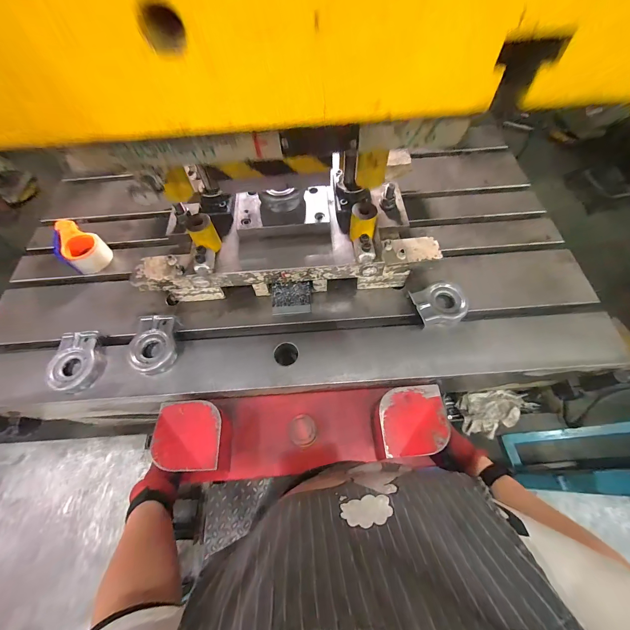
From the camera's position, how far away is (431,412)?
52.2cm

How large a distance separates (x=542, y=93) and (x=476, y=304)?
1.910 ft

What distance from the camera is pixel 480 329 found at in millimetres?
627

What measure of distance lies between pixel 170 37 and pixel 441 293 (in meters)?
0.61

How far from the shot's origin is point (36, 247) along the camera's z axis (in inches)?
32.27

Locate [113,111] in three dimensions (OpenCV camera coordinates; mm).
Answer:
(-131, -133, 192)

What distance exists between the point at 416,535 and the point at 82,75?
386mm

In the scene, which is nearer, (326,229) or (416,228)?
(326,229)

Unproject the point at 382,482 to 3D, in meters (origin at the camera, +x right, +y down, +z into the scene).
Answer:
(0.066, 0.164, 0.288)

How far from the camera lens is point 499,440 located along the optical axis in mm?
888

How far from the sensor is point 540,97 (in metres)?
0.19

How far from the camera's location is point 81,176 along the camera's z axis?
89.6 centimetres

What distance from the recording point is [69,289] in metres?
0.78

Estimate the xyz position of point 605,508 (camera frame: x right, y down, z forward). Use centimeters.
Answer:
(77.7, 51.7, 78.5)

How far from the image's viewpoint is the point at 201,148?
1.229 ft

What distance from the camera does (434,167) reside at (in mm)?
922

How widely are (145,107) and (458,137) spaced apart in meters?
0.97

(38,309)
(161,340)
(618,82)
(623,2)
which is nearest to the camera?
(623,2)

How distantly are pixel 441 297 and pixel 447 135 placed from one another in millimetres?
556

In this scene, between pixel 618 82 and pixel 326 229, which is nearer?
pixel 618 82

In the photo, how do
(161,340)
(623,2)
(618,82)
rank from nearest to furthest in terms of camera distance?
(623,2) < (618,82) < (161,340)

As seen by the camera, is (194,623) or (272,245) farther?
(272,245)

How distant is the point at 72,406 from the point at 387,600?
0.95 metres
